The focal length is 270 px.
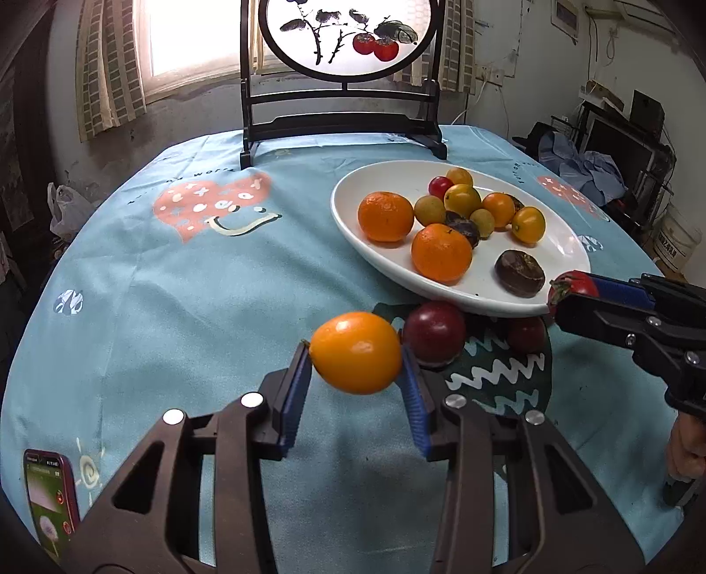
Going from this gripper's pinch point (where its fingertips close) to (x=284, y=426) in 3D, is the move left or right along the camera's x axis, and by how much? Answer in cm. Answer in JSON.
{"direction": "left", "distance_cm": 2.0}

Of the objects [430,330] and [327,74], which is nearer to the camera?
[430,330]

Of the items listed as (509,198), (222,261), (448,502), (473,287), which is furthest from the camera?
(509,198)

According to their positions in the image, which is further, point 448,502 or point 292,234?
point 292,234

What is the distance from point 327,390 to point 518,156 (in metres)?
0.62

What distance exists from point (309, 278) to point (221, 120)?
102.1 cm

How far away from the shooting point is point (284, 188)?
302 mm

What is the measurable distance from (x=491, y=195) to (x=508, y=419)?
0.24 meters

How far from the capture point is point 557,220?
24.0cm

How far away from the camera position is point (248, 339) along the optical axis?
0.16 metres

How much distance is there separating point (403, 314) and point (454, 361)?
0.155 ft

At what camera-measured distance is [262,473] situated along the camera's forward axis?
0.348ft

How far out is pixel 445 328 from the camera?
5.50 inches

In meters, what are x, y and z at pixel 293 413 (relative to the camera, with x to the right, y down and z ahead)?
(-0.020, 0.044, 0.081)

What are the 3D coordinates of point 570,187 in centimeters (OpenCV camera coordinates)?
(45.6, -19.4, 40.9)

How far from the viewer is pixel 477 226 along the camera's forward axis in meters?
0.23

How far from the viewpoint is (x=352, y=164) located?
0.37 m

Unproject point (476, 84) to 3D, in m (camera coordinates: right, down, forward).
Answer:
(0.564, -0.895, 0.903)

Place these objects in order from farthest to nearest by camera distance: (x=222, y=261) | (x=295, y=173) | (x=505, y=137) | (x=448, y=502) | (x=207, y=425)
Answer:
(x=505, y=137) → (x=295, y=173) → (x=222, y=261) → (x=207, y=425) → (x=448, y=502)

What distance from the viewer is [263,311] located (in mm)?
179

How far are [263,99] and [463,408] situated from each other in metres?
0.49

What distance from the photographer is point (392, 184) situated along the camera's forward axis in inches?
11.85

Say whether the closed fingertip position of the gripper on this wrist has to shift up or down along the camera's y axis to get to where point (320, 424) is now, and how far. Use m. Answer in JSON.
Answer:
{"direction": "down", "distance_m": 0.041}

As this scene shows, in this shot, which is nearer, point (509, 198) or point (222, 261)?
point (222, 261)

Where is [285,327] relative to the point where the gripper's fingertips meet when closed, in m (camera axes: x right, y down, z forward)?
(-0.044, -0.004, 0.041)

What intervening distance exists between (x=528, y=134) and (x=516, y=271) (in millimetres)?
1452

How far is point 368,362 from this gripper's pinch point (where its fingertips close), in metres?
0.03
